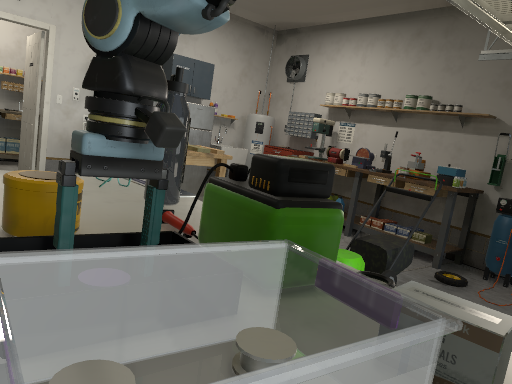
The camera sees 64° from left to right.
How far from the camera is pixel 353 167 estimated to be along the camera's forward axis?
17.454 feet

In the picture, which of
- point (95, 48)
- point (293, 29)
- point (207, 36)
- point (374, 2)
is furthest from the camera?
point (293, 29)

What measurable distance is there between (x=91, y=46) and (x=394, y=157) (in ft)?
18.362

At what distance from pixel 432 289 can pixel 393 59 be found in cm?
581.9

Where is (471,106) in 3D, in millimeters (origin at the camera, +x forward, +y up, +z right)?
(4811, 1010, 2545)

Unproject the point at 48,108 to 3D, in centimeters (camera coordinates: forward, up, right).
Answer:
(538.3, 110.3, -274.2)

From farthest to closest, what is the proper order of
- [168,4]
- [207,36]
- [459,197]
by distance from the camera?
1. [207,36]
2. [459,197]
3. [168,4]

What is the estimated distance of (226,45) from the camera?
687.2 centimetres

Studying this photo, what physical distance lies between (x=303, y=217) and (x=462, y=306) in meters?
0.208

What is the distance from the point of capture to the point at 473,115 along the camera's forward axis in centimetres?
463.1

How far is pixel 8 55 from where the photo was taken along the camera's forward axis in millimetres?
6916

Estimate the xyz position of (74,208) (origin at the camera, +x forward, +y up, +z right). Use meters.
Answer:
(0.382, -0.015, -0.170)

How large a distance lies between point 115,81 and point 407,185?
4.729 meters

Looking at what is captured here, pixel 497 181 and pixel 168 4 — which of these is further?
pixel 497 181

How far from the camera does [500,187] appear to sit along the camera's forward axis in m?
4.549

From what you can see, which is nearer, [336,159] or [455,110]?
[455,110]

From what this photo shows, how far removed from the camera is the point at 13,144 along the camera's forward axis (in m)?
6.826

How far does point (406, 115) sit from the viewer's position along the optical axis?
5.452 meters

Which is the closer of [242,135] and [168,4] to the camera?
[168,4]

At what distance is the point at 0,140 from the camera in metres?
6.694

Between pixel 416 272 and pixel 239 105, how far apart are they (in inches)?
171.84

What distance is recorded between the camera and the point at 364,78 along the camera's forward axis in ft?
19.637

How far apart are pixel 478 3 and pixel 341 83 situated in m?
3.550
